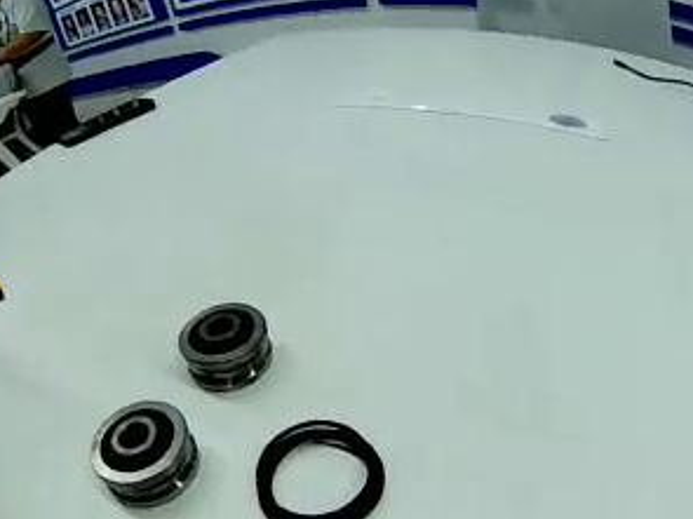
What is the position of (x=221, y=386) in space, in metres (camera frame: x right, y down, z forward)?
(-0.055, 0.056, 0.211)

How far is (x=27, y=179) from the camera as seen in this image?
0.54 m

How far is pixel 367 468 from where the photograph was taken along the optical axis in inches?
6.75

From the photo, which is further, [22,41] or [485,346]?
[22,41]

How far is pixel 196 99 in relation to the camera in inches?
27.76

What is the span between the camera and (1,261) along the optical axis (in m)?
0.35

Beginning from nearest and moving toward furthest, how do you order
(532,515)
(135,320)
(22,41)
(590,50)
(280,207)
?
(532,515), (135,320), (280,207), (590,50), (22,41)

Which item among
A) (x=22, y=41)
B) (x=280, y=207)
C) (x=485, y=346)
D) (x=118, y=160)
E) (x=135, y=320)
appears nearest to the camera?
(x=485, y=346)

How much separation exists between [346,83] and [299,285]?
454mm

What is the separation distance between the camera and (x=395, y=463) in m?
0.18

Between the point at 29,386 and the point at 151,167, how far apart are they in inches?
11.92

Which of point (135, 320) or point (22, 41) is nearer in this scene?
point (135, 320)

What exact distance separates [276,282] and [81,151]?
0.47m

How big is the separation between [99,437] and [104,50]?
3.61 m

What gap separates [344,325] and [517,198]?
0.18 meters

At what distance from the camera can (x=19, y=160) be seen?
1.83 meters

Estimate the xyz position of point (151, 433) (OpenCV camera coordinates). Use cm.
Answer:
(-7.3, 6.5, 16.9)

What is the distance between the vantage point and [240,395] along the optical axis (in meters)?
0.21

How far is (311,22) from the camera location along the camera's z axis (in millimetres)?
2347

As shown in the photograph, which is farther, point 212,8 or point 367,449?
point 212,8

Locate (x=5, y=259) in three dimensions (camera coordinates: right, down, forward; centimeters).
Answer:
(-28.9, -1.0, 35.7)

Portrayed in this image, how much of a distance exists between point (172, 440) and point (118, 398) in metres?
0.06

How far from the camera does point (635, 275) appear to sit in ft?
0.86
